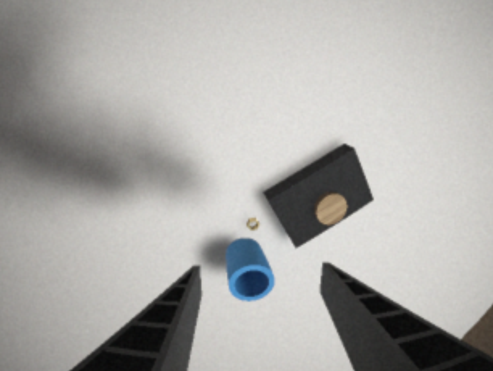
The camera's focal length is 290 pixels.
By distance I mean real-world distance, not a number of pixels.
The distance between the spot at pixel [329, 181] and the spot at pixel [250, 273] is 10.3 centimetres.
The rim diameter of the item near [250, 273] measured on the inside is 2.7 centimetres.
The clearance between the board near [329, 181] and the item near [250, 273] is 2.5 centimetres.
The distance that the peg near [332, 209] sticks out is 0.6 centimetres.
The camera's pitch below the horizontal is 69 degrees.
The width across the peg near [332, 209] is 2.7 centimetres.
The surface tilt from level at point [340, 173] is 0 degrees.
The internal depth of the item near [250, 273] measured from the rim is 4.2 centimetres.
